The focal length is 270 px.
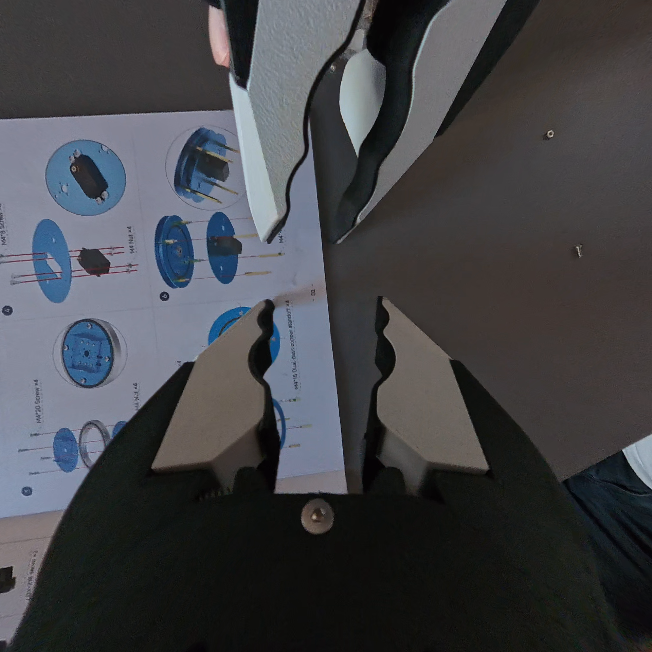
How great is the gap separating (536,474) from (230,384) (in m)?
0.080

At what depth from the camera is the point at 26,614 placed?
4.3cm

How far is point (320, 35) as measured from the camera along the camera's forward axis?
72 mm

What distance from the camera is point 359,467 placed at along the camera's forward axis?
161mm

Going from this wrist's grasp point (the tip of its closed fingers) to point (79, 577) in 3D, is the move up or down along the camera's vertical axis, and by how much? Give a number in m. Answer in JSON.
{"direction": "down", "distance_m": 0.057}

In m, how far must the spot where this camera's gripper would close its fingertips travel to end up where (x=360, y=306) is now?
0.022

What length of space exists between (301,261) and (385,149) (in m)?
0.069

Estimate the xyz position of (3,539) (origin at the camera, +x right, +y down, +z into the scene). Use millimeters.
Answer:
(-170, 113, 144)

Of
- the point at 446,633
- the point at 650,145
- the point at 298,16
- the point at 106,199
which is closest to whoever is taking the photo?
the point at 446,633

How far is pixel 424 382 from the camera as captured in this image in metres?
0.083

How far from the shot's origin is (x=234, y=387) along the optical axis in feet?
0.271

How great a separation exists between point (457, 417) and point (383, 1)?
5.36 inches

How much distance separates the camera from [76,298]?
14.7 cm

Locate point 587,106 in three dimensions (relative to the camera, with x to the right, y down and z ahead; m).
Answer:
(0.158, -0.133, 0.166)

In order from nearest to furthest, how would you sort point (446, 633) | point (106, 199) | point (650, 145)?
point (446, 633) → point (106, 199) → point (650, 145)

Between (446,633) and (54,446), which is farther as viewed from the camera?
(54,446)

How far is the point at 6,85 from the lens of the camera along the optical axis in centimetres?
14.2

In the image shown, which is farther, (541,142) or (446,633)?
(541,142)

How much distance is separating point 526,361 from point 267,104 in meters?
0.187

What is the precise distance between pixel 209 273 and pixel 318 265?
6.1 centimetres

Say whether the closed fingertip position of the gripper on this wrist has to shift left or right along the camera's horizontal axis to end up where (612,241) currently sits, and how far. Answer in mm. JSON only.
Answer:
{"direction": "right", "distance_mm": 178}

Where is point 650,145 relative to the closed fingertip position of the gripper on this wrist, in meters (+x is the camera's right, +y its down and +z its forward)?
(0.202, -0.098, 0.017)

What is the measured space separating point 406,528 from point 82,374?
0.177 metres

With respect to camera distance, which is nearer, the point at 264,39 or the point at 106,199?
the point at 264,39

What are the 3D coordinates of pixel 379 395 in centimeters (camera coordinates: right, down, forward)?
(1.5, 2.0, 7.9)

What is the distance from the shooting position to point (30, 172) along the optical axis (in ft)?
0.472

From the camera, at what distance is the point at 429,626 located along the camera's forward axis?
0.127ft
